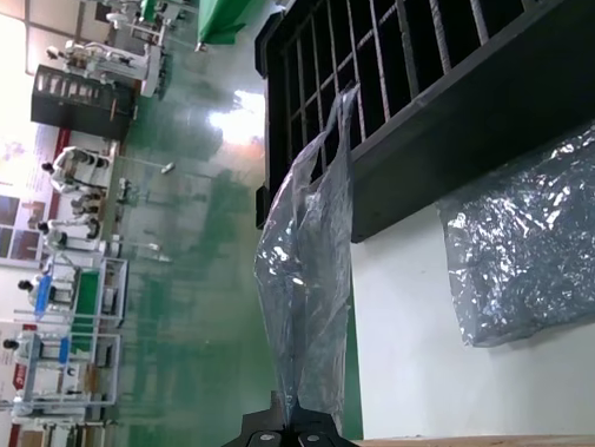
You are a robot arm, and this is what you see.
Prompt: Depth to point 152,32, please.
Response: 19.3 ft

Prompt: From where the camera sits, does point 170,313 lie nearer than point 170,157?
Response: Yes

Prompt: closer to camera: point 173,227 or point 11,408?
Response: Point 173,227

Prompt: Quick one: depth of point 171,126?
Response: 18.9 ft

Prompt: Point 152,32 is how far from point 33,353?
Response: 14.7 ft

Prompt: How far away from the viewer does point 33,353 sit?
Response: 19.0 ft

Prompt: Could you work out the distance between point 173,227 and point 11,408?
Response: 12.7 ft

